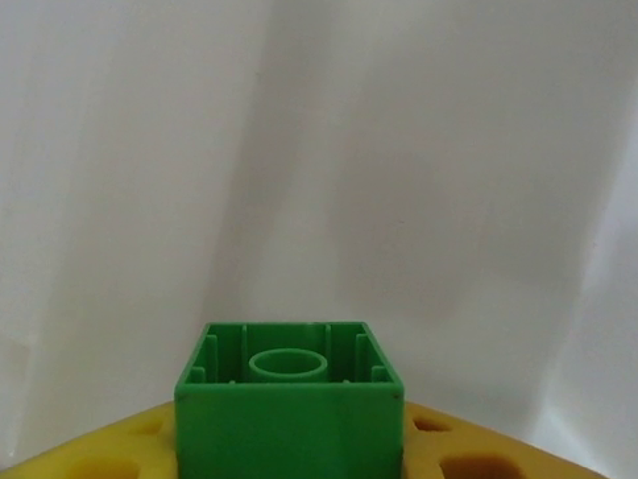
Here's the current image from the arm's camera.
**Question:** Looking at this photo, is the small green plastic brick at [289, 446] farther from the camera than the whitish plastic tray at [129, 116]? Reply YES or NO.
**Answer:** NO.

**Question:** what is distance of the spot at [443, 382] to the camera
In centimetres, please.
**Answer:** 14.5 centimetres.

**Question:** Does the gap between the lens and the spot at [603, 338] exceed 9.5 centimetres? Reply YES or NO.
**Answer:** YES.

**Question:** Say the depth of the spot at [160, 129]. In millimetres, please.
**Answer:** 150 millimetres.

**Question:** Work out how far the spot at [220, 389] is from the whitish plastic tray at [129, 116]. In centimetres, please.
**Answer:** 11.0 centimetres.

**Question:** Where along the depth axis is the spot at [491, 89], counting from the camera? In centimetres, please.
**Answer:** 13.8 centimetres.

